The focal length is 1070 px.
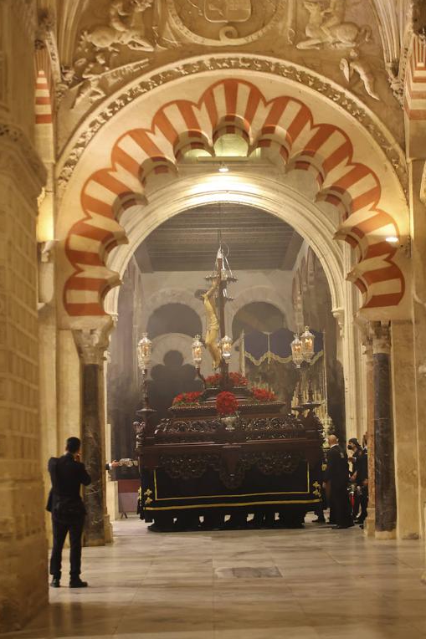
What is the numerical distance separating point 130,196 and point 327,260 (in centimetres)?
600

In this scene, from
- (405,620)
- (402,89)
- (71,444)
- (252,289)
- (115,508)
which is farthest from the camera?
(252,289)

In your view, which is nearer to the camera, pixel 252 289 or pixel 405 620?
pixel 405 620

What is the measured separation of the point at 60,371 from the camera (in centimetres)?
1132

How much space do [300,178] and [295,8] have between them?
5.70m

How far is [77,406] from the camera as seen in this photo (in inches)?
443

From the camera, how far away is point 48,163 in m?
10.9

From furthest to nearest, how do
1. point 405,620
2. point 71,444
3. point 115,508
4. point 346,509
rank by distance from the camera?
point 115,508, point 346,509, point 71,444, point 405,620

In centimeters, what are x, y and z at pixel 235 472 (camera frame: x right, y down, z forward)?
(28, 191, 1333)

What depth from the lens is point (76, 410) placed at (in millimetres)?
11238

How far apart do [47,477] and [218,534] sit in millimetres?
2953

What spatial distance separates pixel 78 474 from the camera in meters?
8.04

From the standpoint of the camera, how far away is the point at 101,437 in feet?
37.6

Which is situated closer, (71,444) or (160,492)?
(71,444)

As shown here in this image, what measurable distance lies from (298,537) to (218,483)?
68.2 inches

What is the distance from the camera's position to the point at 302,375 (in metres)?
21.6

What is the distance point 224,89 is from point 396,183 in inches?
80.6

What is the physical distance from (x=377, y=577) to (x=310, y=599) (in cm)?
122

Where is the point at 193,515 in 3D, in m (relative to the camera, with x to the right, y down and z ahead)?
(-0.24, 2.49, 13.48)

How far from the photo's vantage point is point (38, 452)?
6853mm

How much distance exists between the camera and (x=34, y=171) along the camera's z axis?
22.0 ft

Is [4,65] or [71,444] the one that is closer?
[4,65]

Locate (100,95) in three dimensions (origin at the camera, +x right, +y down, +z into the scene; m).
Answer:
(-1.17, -2.33, 11.10)
